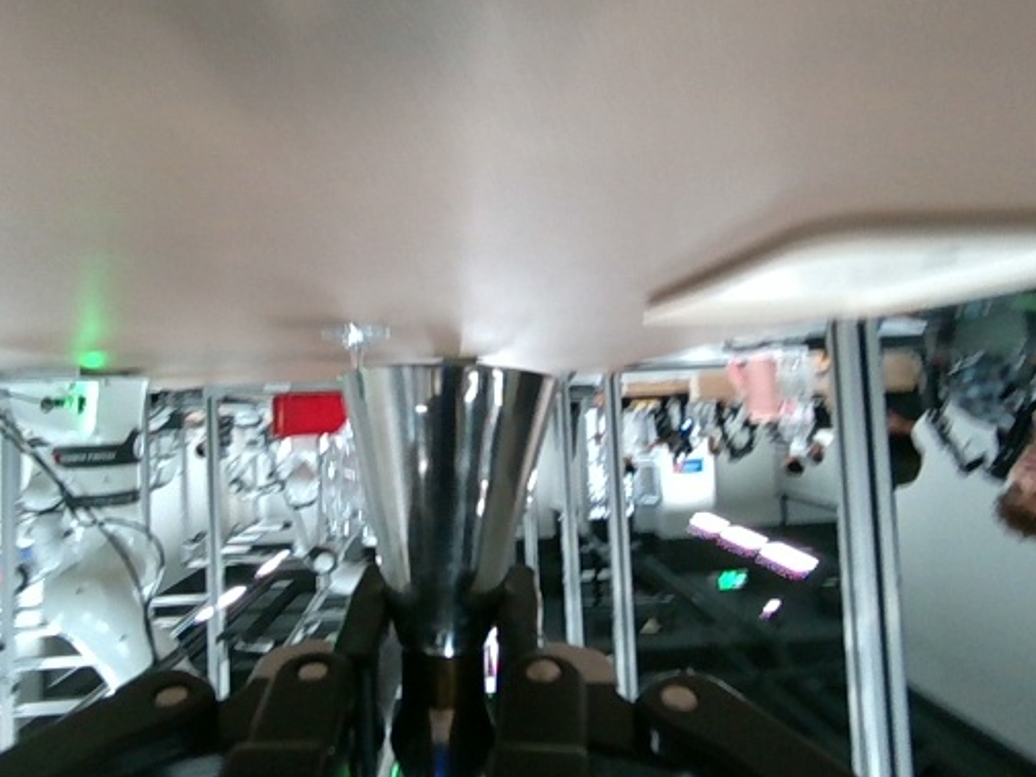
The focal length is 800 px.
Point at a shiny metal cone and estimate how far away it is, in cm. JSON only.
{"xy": [446, 433], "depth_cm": 13.6}
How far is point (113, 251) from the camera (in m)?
0.375
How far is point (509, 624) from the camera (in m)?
0.135
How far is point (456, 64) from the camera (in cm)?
18.9
